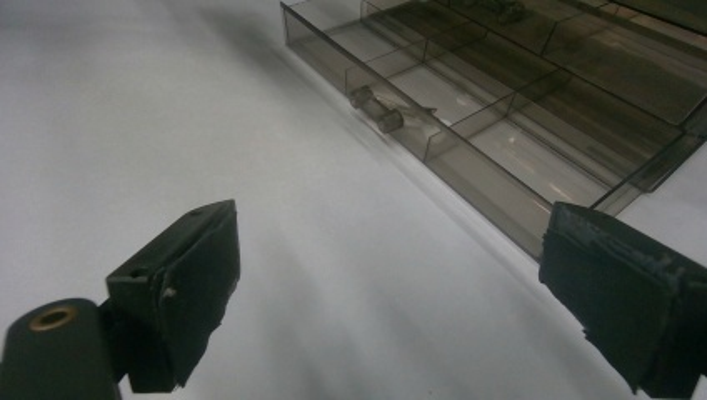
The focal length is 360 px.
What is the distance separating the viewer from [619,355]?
0.213 ft

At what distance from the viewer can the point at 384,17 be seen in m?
0.29

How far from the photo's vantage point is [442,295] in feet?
0.47

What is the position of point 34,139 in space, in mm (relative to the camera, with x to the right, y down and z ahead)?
(-172, -33, 194)

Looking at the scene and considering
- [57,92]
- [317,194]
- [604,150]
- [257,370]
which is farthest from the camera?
[57,92]

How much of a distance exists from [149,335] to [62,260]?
0.404 ft

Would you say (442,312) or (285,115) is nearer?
(442,312)

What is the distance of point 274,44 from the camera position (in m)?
0.27

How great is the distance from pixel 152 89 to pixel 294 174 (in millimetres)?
119

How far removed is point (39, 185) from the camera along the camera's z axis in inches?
6.83

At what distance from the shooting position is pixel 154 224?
16.1 centimetres

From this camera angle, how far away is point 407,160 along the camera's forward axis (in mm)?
191

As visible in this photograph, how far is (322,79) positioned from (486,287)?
165 mm

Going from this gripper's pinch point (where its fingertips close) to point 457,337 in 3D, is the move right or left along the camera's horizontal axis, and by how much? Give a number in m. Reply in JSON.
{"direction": "right", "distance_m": 0.030}

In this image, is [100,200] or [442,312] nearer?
[442,312]

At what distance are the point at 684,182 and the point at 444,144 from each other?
0.13 m

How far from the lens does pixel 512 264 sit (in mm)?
153

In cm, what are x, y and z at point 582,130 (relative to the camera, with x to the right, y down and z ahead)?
(13.2, -4.0, 20.7)

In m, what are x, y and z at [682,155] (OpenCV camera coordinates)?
(0.149, -0.020, 0.162)

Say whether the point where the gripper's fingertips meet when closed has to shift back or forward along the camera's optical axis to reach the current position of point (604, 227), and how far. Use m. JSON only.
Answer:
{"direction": "back", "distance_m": 0.042}

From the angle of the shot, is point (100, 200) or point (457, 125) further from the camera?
point (457, 125)

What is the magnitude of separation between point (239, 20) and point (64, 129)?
0.495 feet

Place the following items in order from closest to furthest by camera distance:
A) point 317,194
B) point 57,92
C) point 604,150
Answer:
1. point 317,194
2. point 604,150
3. point 57,92

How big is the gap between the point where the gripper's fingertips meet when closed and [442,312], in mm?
52

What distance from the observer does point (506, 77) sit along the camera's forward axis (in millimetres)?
241

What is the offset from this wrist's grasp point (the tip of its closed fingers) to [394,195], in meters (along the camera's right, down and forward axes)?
(0.011, -0.008, 0.063)

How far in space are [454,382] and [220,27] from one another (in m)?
0.28
